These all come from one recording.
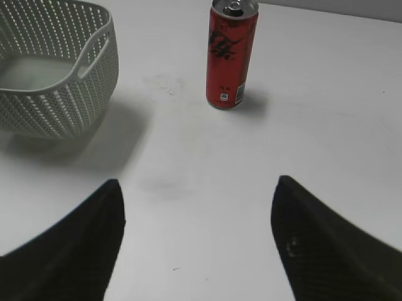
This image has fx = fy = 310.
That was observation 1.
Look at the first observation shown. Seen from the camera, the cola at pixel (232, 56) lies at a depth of 36 cm.
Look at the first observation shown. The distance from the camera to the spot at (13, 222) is 32 cm.
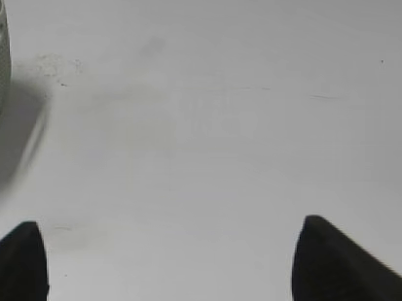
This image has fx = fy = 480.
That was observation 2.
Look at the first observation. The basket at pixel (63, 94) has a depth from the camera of 29 cm.
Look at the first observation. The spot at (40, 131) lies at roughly 31 cm from the camera.
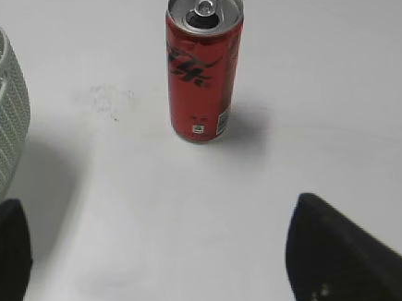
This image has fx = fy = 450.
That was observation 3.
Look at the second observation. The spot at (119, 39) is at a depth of 49 cm.
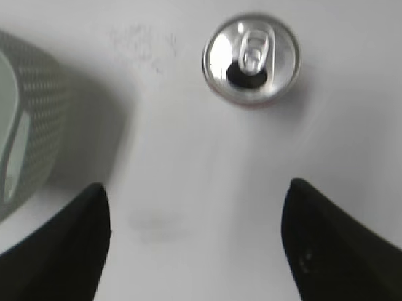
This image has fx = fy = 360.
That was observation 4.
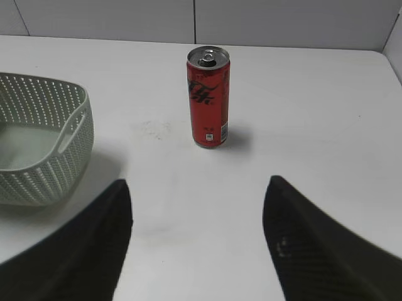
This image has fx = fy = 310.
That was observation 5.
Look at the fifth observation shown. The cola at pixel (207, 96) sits 39 cm from the camera.
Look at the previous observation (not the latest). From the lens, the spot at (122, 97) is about 34 cm away.
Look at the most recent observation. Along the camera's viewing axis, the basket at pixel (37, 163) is 30 cm out.
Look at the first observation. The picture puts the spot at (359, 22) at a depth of 59 cm.
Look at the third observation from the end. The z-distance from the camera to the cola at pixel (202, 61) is 31 cm.
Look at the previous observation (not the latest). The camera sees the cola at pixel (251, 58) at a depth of 19 cm.
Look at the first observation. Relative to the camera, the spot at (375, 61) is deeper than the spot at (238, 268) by 22 cm.
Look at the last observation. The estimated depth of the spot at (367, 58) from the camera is 60 cm.
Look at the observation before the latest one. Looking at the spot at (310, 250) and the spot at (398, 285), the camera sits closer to the spot at (398, 285).
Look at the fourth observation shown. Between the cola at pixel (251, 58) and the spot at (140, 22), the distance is 18 cm.
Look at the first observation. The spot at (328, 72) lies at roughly 49 cm from the camera.
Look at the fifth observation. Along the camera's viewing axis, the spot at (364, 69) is 57 cm out.
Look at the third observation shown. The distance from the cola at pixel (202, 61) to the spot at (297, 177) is 14 cm.
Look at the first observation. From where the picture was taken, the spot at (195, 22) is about 58 cm away.
